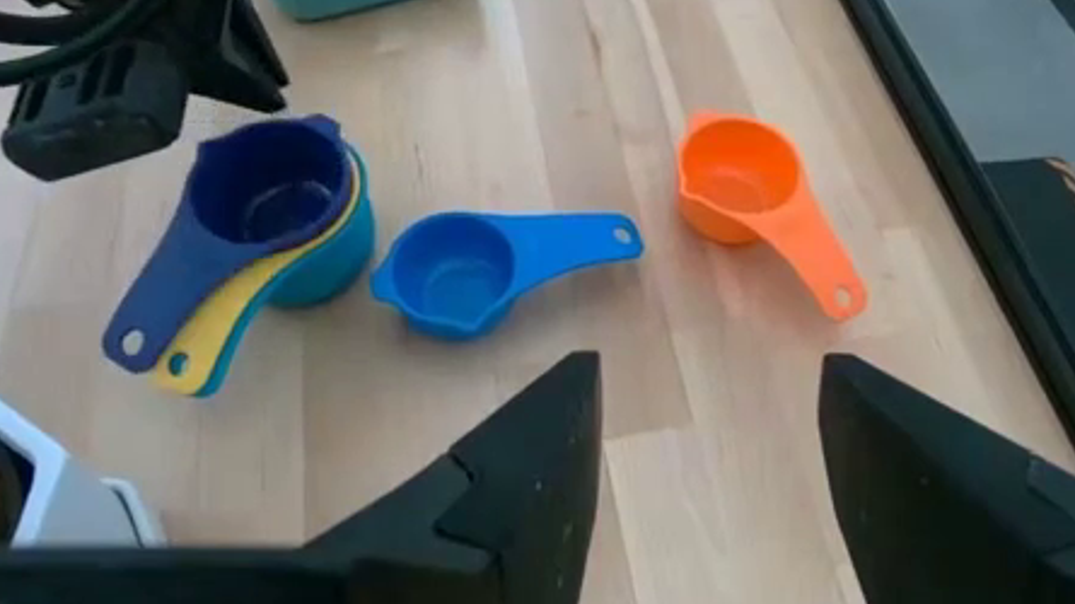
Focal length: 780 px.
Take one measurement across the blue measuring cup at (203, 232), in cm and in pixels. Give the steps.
Real size ≈ 12.0 cm
Edge pixels: (126, 294), (336, 128)
Size in pixels = √((336 - 126)² + (294 - 128)²) = 268 px
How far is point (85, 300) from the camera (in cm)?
39.6
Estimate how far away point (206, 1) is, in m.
0.29
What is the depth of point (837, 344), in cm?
42.4
